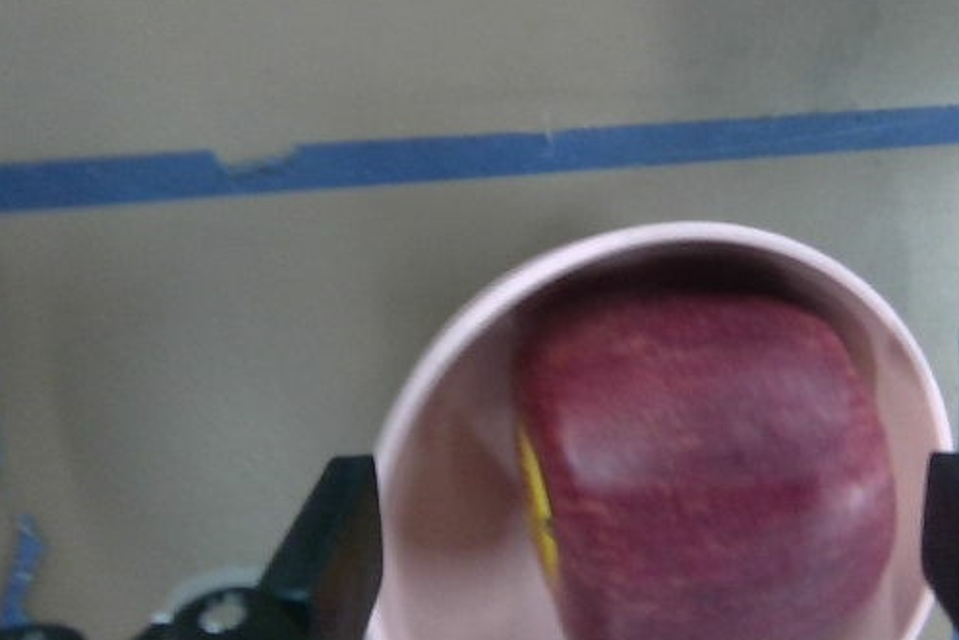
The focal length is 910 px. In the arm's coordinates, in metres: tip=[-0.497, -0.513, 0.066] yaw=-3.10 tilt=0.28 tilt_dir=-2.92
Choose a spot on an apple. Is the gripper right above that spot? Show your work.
Apple: pixel (704, 441)
Spot straight below the gripper: (649, 483)
Error right in the image ≈ 0.007 m
Error up in the image ≈ 0.009 m
Image right, in the arm's axes = (cos(yaw), sin(yaw)) = (cos(-3.10), sin(-3.10)) = (-0.999, -0.042)
Image up, in the arm's axes = (-sin(yaw), cos(yaw)) = (0.042, -0.999)
Move = error right * image right + error up * image up = 0.007 * (-0.999, -0.042) + 0.009 * (0.042, -0.999) = (-0.007, -0.009) m
Target = tip + move = (-0.497, -0.513) + (-0.007, -0.009) = (-0.504, -0.522) m
Length of the move = sqrt((-0.007)^2 + (-0.009)^2) = 0.011 m
Lined up (within 0.02 m)? 0.011 < 0.02, so yes
